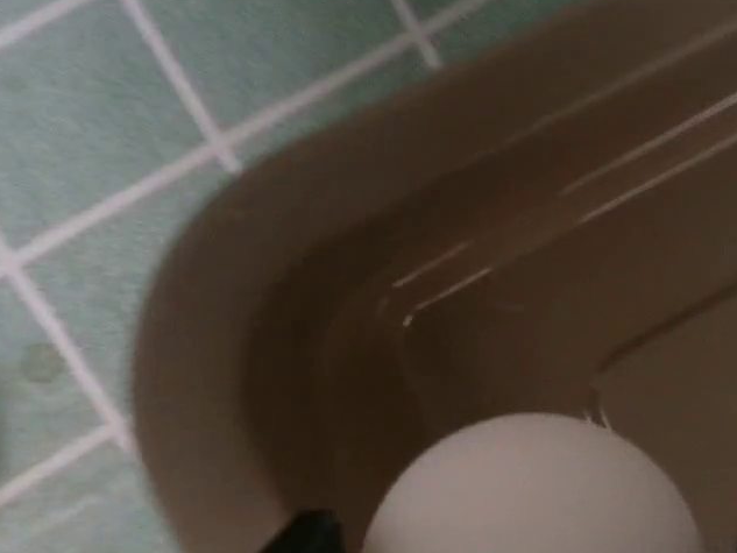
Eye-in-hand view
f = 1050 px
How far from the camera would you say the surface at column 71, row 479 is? ~0.229 m
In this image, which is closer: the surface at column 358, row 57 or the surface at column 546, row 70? the surface at column 546, row 70
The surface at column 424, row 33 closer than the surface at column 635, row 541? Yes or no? no
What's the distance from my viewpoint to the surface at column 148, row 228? ~0.231 m
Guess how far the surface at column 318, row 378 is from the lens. ~0.228 m
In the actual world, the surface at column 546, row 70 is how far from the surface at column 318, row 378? ~0.098 m
